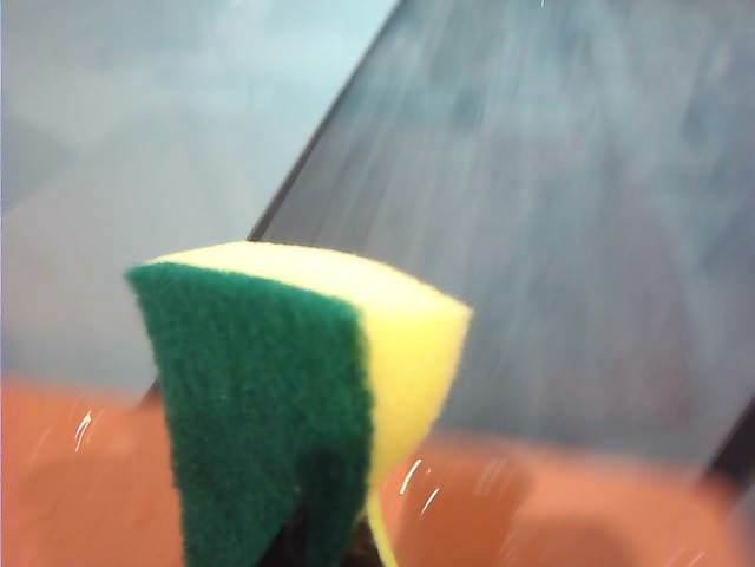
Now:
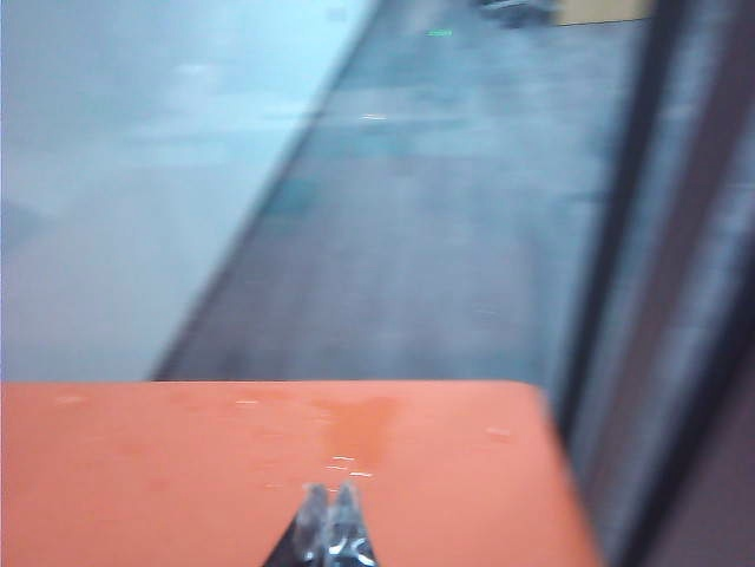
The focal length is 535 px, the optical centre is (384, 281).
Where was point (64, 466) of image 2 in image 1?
[46, 524]
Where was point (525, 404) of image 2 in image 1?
[700, 526]
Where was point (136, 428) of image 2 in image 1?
[145, 477]
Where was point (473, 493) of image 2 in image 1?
out of view
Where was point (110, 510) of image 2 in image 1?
out of view
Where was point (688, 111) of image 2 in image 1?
out of view
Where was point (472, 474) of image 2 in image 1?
out of view
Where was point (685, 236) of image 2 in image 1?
out of view
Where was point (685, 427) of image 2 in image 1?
out of view
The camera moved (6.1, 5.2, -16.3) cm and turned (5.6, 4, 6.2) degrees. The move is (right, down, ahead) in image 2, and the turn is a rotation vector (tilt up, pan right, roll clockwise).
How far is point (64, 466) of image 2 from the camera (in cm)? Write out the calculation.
Same point in image 1: (46, 524)
Lens distortion: small
With the camera's turn undone = (46, 524) rotated by (-5.6, -4, -6.2) degrees = (5, 646)
Shift in y = 646 - 466 = 180 px
Pixels from centre = 646 - 281 = 365 px
Depth = (focal length * move down - pixels from centre * move ahead) / shift = (535 * 5.2 - 365 * (-16.3)) / 180 = (2782 - (-5949.5)) / 180 = 8731.5 / 180 = 48.5 cm
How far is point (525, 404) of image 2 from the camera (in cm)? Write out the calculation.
Same point in image 1: (700, 526)
Lens distortion: small
With the camera's turn undone = (700, 526) rotated by (-5.6, -4, -6.2) degrees = (692, 546)
Shift in x = 692 - 525 = 167 px
Pixels from centre = 692 - 384 = 308 px
Depth = (focal length * move right - pixels from centre * move ahead) / shift = (535 * 6.1 - 308 * (-16.3)) / 167 = (3263.5 - (-5020.4)) / 167 = 8283.9 / 167 = 49.6 cm
